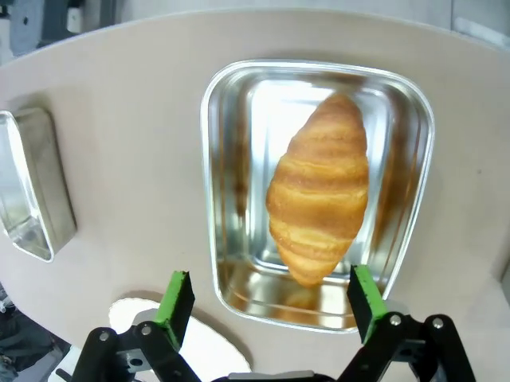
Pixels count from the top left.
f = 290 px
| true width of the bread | 6.2 cm. |
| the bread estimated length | 11.4 cm. |
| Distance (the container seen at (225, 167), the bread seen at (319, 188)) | 6.3 cm. |
